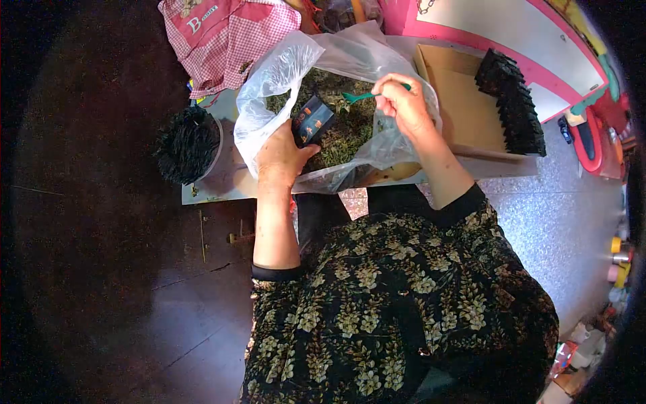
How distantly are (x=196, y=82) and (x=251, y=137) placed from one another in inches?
16.41

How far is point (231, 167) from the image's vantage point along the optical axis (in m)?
0.469

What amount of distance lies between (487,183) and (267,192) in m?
1.169

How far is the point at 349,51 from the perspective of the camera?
354 mm

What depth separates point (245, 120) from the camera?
276 millimetres

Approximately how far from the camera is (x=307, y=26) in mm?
487

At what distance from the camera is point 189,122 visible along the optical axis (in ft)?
1.126

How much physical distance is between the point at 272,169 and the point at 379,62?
0.290 m

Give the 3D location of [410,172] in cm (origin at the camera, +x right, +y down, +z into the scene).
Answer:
(18.1, -6.1, 42.9)

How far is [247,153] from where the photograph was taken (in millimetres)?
308

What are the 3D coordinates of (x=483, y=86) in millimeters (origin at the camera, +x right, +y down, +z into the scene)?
(448, -328, 404)

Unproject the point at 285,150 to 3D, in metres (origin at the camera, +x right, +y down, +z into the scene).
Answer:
(-0.062, -0.073, 0.292)

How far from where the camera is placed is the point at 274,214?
28.7cm

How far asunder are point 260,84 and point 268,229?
207 mm

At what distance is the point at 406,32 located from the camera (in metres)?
0.449

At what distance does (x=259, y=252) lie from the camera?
0.299 m

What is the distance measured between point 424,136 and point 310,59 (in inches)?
7.69

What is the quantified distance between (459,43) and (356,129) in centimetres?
58.0
